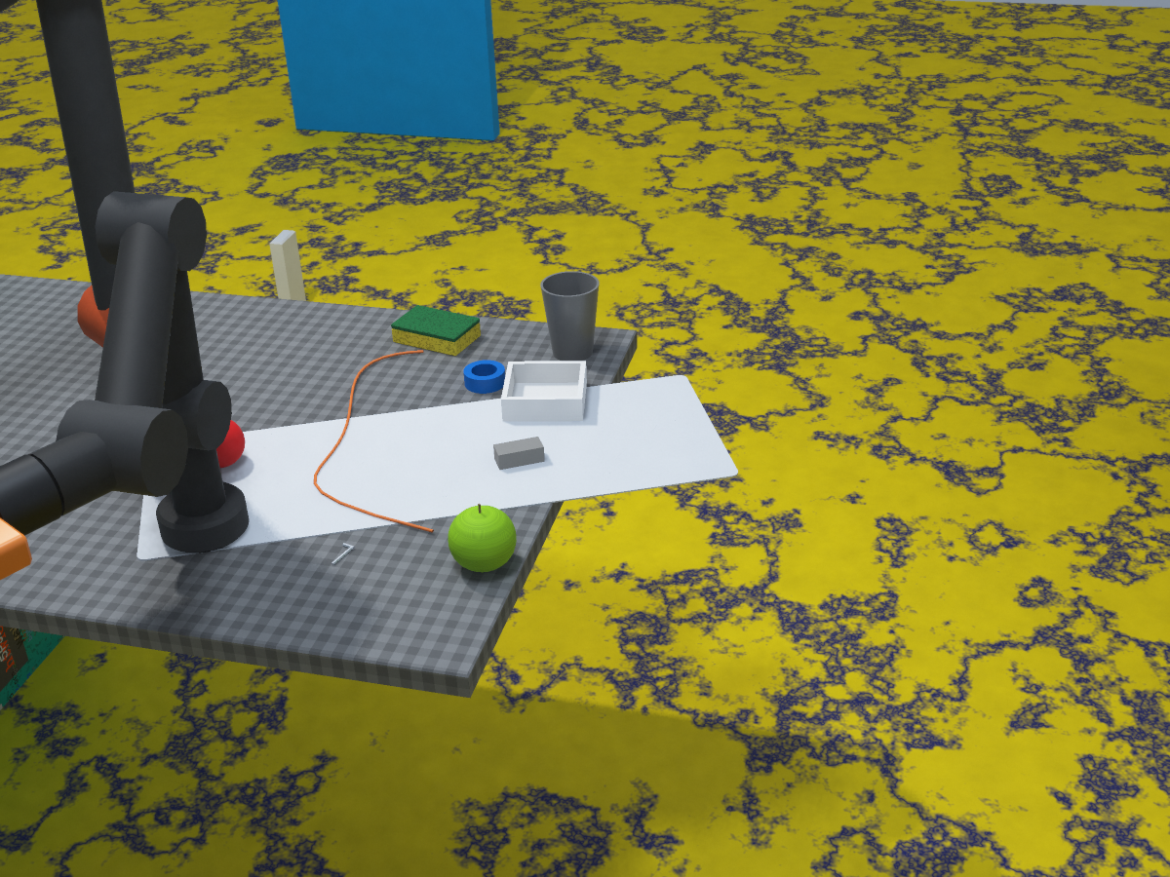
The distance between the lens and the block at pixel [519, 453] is 1.60m.
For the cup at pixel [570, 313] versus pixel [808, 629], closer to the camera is the cup at pixel [570, 313].
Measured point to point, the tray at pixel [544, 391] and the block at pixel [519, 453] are 0.17m apart.
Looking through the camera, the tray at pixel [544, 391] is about 1.74m away.
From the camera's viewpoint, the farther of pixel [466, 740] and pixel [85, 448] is pixel [466, 740].
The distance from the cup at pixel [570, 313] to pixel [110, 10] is 4.79m.
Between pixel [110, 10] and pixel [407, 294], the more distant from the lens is pixel [110, 10].
